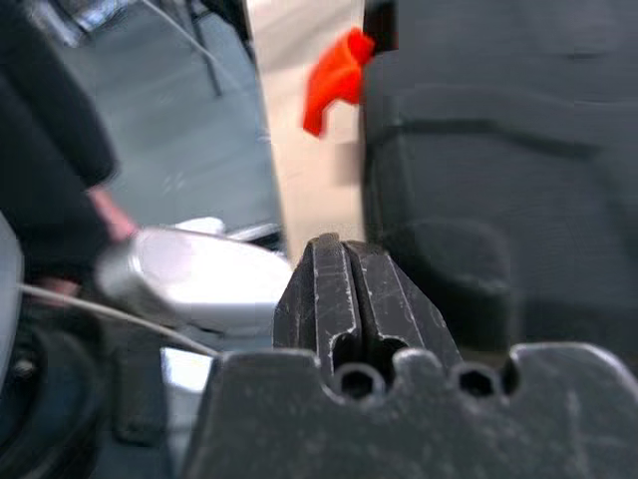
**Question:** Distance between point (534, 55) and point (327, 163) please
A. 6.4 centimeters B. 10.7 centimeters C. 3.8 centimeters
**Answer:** B

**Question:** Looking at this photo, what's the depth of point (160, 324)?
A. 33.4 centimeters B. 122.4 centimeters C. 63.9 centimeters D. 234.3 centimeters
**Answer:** A

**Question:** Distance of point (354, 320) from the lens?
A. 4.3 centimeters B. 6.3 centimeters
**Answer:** B

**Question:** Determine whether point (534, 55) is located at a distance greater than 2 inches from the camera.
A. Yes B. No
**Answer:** A

